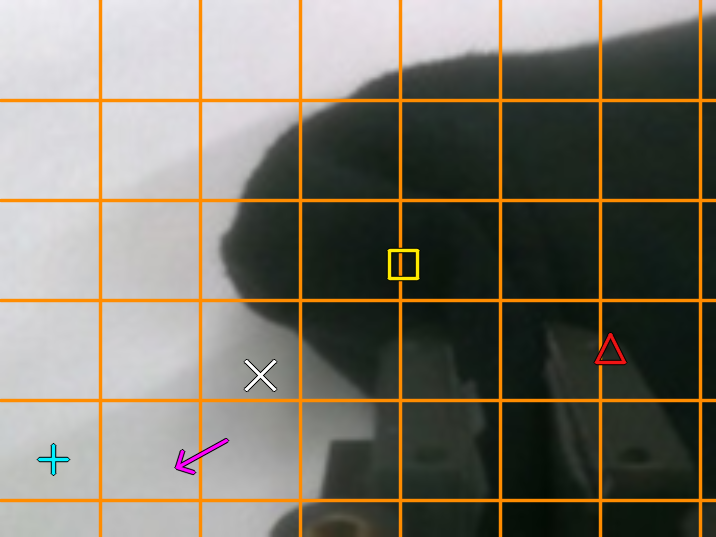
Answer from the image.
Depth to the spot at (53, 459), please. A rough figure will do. around 4 inches
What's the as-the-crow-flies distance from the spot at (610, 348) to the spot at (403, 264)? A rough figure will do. around 1 inch
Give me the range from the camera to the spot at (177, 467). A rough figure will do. around 4 inches
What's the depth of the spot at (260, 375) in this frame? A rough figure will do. around 5 inches
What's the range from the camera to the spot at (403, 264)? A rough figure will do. around 4 inches
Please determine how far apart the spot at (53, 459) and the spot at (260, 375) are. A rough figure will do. around 1 inch
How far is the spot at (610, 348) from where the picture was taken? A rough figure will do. around 4 inches
